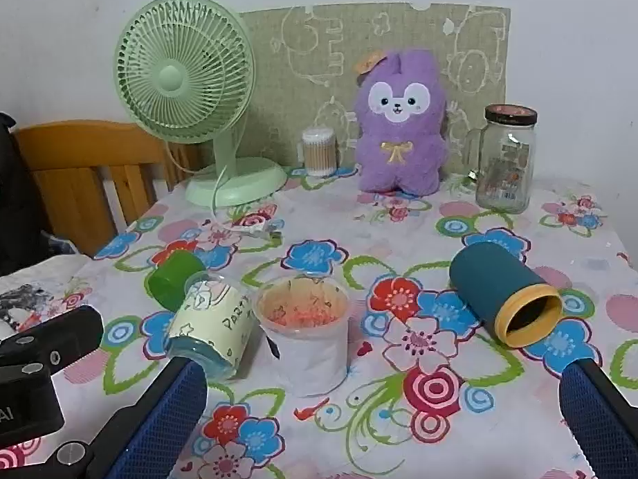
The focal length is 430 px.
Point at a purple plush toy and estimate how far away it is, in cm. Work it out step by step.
Location: (402, 150)
Opposite edges: (360, 123), (442, 122)
Size in pixels = sqrt((442 - 360)^2 + (123 - 122)^2) = 82 px
Physical size: about 12.3 cm
Depth = focal length * physical size / size in pixels = 430 * 12.3 / 82 = 64.5 cm
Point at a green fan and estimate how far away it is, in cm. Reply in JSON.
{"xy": [183, 54], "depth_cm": 47.6}
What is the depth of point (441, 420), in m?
0.300
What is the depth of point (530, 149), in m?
0.545
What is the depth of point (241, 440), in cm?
28.3
